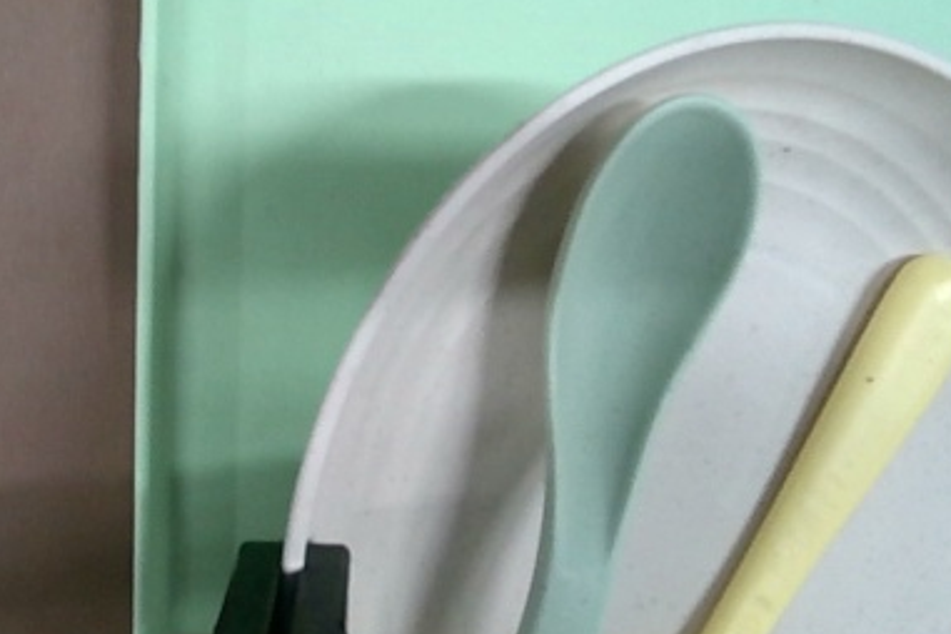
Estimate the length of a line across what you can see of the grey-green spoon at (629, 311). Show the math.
True span ≈ 9.3 cm
Endpoints: (529, 590), (706, 99)
Span in pixels = √((706 − 529)² + (590 − 99)²) = 522 px
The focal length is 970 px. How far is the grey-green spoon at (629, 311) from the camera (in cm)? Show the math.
Depth = focal length × true span ÷ span in pixels = 970 × 9.3 ÷ 522 = 17.3 cm
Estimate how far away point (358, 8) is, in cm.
21.5
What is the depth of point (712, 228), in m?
0.170
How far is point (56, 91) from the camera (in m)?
0.203
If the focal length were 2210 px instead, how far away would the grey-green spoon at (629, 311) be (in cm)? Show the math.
Depth = focal length × true span ÷ span in pixels = 2210 × 9.3 ÷ 522 = 39.4 cm
